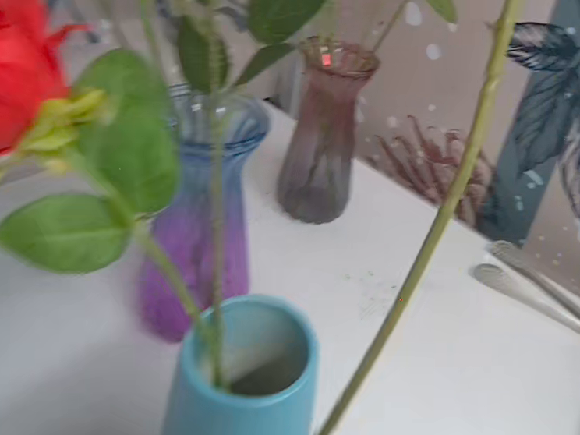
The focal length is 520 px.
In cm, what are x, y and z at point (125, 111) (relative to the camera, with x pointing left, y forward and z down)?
(6.9, 25.2, -4.5)

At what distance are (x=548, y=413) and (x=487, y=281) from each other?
18.1 cm

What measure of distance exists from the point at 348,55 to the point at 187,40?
1.251ft

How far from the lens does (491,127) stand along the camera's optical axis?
738 millimetres

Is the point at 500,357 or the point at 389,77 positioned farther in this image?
the point at 389,77

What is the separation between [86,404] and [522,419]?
41.4cm

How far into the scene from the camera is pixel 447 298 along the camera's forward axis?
2.128ft

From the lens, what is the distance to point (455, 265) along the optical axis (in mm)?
699

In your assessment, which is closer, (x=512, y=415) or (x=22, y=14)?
(x=22, y=14)

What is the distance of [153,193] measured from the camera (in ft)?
0.871

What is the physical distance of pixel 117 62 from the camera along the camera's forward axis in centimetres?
25.6

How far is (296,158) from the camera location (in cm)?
69.3

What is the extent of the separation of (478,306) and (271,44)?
19.40 inches

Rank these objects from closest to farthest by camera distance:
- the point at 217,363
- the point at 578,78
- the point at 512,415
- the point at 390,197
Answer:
the point at 217,363
the point at 512,415
the point at 578,78
the point at 390,197

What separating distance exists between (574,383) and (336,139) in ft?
1.302

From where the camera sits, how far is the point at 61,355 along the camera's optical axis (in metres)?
0.542

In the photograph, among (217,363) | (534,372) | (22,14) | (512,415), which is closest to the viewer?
(22,14)

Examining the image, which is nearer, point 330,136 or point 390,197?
point 330,136

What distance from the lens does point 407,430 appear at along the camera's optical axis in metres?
0.511

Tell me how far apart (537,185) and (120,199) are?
642 mm

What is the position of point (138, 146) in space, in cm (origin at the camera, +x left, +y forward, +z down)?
(6.4, 25.5, -3.0)

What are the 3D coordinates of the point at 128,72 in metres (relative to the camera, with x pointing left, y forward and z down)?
(0.069, 0.255, -0.062)

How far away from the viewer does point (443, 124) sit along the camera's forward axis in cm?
79.7
